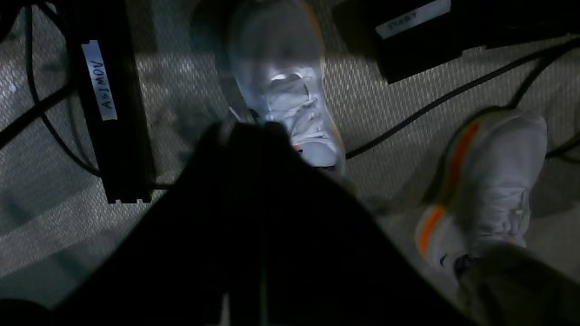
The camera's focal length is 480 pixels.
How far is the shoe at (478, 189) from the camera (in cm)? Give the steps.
Real size ~ 12.5 cm
Opposite edges: (435, 180), (528, 201)
Apparent size = sqrt((528 - 435)**2 + (201 - 180)**2) = 95 px
Distance from the camera = focal length * real size / apparent size = 480 * 12.5 / 95 = 63.2 cm
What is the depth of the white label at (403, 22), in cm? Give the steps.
Real size ~ 8.7 cm
Opposite edges: (377, 33), (451, 2)
Apparent size = sqrt((451 - 377)**2 + (33 - 2)**2) = 80 px
Distance from the camera = focal length * real size / apparent size = 480 * 8.7 / 80 = 52.2 cm
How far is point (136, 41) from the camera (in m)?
0.537
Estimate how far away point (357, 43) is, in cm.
57.1
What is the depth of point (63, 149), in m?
0.562
